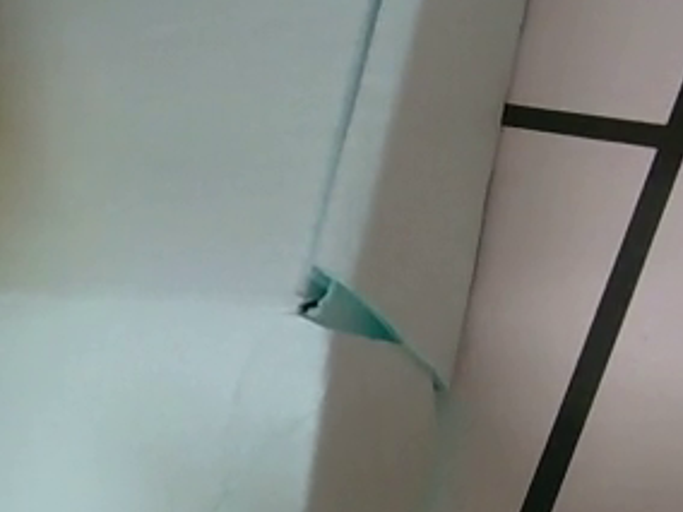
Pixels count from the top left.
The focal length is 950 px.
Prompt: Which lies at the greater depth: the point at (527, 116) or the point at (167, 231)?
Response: the point at (527, 116)

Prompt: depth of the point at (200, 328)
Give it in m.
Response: 0.119 m

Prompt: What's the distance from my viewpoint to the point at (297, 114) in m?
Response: 0.125 m

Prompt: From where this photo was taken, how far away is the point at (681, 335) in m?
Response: 0.131 m

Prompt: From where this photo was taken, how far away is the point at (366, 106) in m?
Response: 0.123 m

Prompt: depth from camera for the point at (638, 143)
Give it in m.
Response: 0.145 m

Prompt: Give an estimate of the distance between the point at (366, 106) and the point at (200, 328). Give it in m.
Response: 0.035 m

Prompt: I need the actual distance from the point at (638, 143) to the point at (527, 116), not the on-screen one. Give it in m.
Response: 0.018 m

